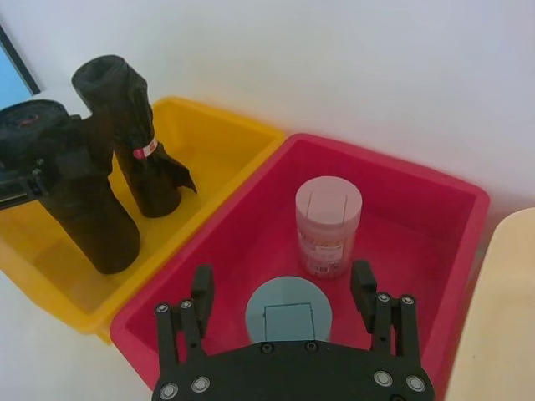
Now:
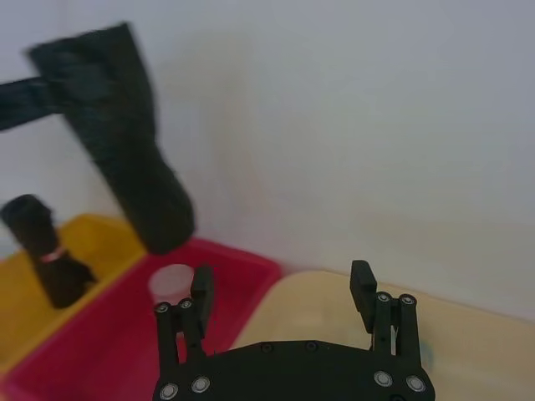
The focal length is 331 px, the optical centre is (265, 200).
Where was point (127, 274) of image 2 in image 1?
[252, 184]
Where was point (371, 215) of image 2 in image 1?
out of view
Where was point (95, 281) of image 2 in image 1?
[193, 188]
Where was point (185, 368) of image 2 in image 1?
on the gripper
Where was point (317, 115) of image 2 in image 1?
out of view
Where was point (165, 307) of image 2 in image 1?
on the gripper
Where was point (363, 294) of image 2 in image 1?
on the gripper
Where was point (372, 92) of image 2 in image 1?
out of view
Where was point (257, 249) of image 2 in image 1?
[447, 162]
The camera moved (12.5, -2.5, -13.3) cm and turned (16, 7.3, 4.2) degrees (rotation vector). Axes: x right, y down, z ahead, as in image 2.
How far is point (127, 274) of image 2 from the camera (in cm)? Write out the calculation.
Same point in image 1: (252, 184)
Lens distortion: small
Without the rotation = (252, 184) rotated by (-16, -7.3, -4.2) degrees = (210, 281)
Parallax in x = 210 - 127 = 83 px
Pixels from centre = 210 - 265 = -55 px
Depth = (focal length * move right - pixels from centre * move ahead) / parallax = (331 * 12.5 - (-55) * (-13.3)) / 83 = (4137.5 - 731.5) / 83 = 3406 / 83 = 41.0 cm
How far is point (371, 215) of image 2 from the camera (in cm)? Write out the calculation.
Same point in image 1: out of view, so can't triangulate
Depth by eye ~ 32.4 cm
